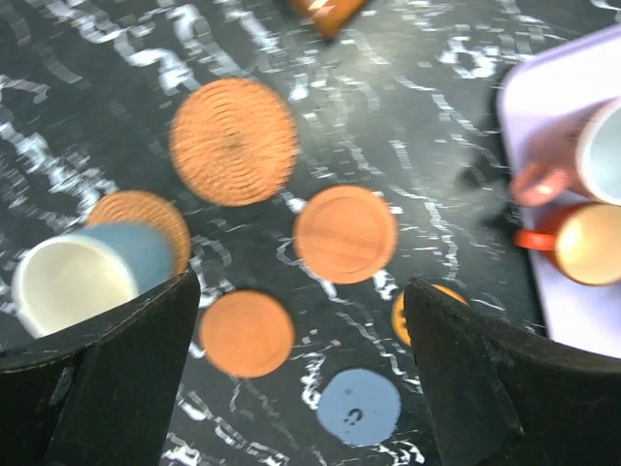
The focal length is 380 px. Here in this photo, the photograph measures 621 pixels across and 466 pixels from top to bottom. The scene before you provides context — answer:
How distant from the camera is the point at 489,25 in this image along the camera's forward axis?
0.300m

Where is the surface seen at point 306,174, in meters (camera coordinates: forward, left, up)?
(0.334, -0.002, 0.053)

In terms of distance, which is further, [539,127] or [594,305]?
[594,305]

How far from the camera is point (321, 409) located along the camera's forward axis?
38.5 centimetres

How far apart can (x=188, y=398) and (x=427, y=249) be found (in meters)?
0.282

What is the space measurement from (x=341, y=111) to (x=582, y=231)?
206mm

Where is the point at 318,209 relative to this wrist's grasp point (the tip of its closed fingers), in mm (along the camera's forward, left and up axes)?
(186, -15, 42)

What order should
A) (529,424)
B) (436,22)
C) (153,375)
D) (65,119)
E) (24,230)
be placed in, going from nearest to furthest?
(529,424) → (153,375) → (436,22) → (65,119) → (24,230)

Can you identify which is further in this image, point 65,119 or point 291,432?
point 291,432

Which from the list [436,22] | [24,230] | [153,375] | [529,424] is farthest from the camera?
[24,230]

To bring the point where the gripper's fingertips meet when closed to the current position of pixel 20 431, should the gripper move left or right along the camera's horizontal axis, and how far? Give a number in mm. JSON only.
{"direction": "left", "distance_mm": 44}

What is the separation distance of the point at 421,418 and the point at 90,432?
14.88 inches

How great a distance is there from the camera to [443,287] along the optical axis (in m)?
0.351

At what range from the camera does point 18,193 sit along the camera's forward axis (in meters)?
0.350

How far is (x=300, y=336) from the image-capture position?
369 millimetres

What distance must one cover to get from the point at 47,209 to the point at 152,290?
0.996ft

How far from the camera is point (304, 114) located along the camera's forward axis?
32.3 centimetres

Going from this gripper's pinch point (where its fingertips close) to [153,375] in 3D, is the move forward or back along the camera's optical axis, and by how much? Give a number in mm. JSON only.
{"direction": "back", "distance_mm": 42}

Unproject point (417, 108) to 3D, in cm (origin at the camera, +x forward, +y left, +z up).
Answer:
(31.7, -9.6, 10.6)

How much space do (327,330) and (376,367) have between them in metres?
0.063

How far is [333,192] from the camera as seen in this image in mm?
330

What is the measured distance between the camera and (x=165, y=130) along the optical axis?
1.086 feet

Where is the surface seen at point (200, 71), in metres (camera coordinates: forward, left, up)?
(0.319, 0.087, 0.138)

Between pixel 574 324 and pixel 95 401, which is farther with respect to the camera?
pixel 574 324

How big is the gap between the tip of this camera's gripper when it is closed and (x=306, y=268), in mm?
205

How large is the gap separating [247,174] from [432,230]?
0.171 meters

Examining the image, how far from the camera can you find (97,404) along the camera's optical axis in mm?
79
